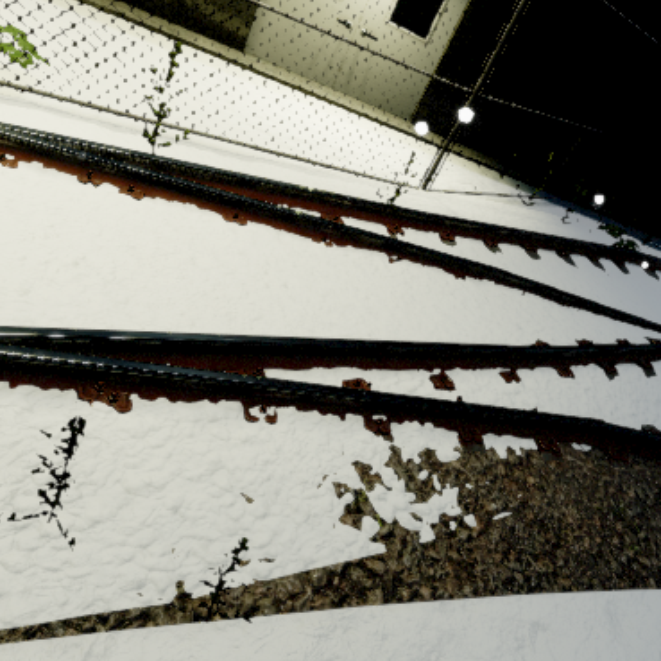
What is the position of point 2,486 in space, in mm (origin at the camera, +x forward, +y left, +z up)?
(2617, 1315, -631)

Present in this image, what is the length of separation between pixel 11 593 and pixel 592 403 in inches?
168

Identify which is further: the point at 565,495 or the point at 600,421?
the point at 600,421

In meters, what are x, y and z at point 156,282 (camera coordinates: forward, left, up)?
(3.91, 1.09, 0.32)

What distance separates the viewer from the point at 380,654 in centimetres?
275

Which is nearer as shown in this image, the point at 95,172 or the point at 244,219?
the point at 95,172

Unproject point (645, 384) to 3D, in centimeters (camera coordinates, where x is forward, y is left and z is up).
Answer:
(547, -323, -55)

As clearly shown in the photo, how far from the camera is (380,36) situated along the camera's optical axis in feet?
29.9

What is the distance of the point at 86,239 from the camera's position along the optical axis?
13.1ft

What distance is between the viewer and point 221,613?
8.39 ft

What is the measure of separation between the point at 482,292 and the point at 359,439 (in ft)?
9.00

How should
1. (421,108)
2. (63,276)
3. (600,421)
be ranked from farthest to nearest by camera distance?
(421,108)
(600,421)
(63,276)

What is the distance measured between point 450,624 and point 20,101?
5.26 metres

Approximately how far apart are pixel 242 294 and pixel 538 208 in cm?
721

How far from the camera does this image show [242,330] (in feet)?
12.7

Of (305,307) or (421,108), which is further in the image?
(421,108)

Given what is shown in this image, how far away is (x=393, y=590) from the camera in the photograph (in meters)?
2.99

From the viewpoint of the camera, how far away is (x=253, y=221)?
4.94 meters

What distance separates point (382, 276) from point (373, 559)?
2.67m

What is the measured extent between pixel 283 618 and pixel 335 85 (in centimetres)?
873

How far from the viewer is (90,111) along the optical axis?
5738 millimetres

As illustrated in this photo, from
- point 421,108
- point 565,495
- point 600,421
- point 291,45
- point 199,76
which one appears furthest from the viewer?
point 421,108

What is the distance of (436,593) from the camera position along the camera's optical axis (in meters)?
3.07
